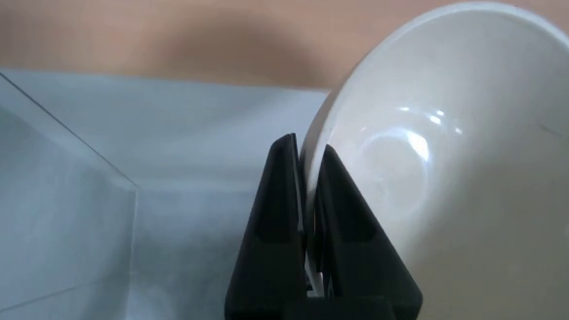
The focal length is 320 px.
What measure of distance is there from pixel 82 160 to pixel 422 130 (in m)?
0.507

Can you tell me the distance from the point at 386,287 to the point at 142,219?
0.779 metres

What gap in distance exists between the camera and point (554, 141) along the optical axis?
14.6cm

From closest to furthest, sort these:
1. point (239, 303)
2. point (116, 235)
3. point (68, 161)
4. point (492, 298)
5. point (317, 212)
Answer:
point (239, 303)
point (317, 212)
point (492, 298)
point (68, 161)
point (116, 235)

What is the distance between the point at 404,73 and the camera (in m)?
0.140

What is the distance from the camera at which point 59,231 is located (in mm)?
437

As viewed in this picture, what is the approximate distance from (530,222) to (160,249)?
2.471ft

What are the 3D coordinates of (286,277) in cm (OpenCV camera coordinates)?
(0.0, 2.5, 6.6)

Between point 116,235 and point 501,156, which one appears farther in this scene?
point 116,235

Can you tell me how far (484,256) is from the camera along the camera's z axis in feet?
0.526

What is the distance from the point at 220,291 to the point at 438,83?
2.525 feet

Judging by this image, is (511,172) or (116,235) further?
(116,235)

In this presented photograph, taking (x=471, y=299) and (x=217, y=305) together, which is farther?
(x=217, y=305)

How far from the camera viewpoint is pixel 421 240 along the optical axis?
16.8 centimetres

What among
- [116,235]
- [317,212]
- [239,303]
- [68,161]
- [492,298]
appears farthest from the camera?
[116,235]

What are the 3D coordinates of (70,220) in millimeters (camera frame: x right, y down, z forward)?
(-322, 91, 471)

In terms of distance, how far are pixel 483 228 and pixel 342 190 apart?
0.394 ft

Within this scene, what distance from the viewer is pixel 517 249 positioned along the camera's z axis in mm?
154

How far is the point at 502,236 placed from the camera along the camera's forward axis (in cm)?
16.0

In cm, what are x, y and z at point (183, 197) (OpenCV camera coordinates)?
(-24.7, 9.3, 77.9)

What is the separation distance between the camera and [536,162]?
0.502 ft

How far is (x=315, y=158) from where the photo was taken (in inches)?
3.58

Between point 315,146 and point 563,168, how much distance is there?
13.0cm
